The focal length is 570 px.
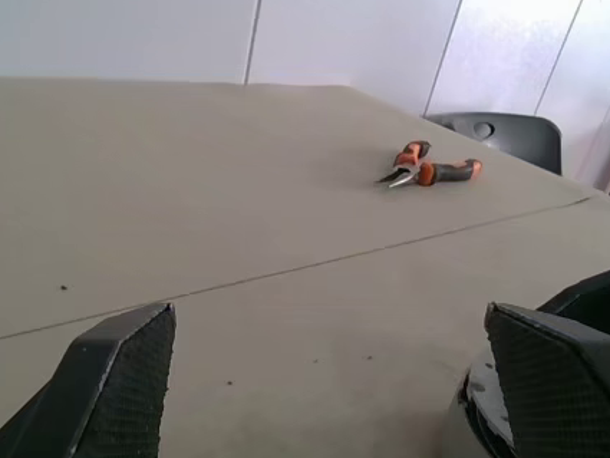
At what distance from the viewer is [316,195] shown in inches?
16.77

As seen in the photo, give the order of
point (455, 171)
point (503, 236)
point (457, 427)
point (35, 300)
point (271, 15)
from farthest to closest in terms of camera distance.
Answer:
point (271, 15) → point (455, 171) → point (503, 236) → point (35, 300) → point (457, 427)

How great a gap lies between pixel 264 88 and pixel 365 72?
19.0 cm

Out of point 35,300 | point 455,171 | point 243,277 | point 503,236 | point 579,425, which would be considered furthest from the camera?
point 455,171

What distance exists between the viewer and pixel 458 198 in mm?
492

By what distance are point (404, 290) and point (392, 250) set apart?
0.051 m

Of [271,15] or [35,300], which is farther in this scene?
[271,15]

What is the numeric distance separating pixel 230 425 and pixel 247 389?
0.068 feet

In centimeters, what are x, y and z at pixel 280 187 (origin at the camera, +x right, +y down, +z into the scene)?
(-1.8, -3.1, 42.5)

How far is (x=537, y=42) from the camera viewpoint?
104.3cm

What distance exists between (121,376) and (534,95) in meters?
1.176

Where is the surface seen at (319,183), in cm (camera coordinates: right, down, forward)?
(1.1, -3.6, 45.3)

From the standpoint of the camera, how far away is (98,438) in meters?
0.064

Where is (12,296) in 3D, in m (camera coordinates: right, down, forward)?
(-0.125, 0.029, 0.234)

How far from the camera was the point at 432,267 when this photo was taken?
35.6 cm

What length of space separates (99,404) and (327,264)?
26.4cm

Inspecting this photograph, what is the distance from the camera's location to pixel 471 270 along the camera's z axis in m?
0.364

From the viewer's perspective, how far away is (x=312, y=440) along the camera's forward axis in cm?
19.8

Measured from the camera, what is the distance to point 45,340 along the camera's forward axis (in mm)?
214

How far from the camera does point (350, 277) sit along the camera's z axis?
0.320 meters

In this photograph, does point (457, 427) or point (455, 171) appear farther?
point (455, 171)

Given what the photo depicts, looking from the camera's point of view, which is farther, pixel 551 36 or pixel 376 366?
pixel 551 36

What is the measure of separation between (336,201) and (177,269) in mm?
167
